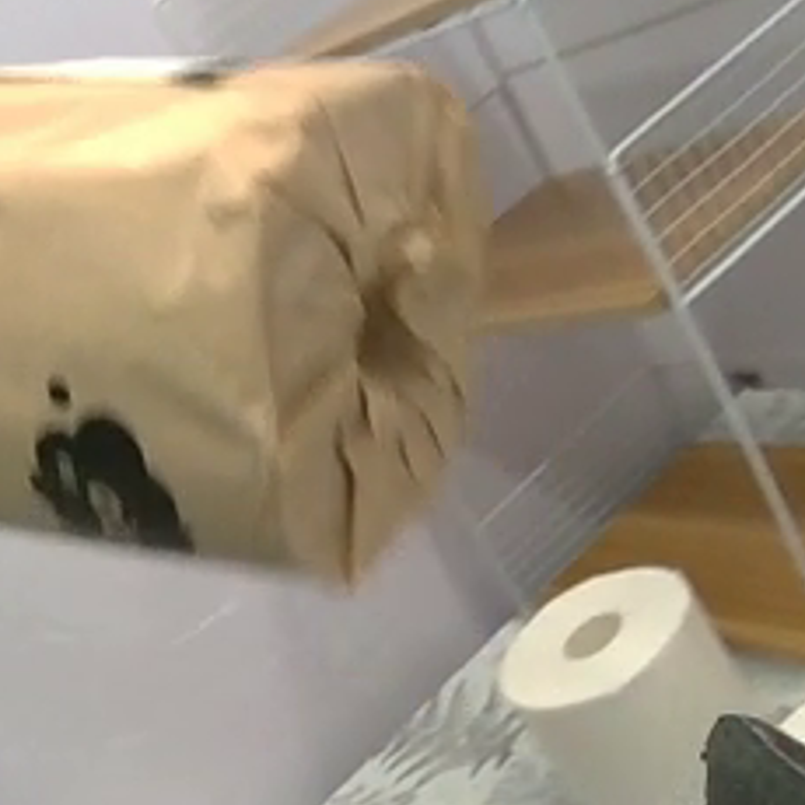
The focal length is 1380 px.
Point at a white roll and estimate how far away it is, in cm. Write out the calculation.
Location: (617, 673)
Endpoints: (549, 761), (721, 647)
Apparent size = √((721 - 549)² + (761 - 647)²) = 206 px
Real size ≈ 10.8 cm
Distance = focal length · real size / apparent size = 1380 · 10.8 / 206 = 72.3 cm
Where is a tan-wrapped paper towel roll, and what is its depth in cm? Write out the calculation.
Location: (197, 288)
Endpoints: (168, 75), (168, 547)
Apparent size = 547 - 75 = 472 px
Real size ≈ 9.5 cm
Distance = focal length · real size / apparent size = 1380 · 9.5 / 472 = 27.8 cm
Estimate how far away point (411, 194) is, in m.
0.282
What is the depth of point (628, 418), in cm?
108.7
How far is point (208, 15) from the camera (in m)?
0.890
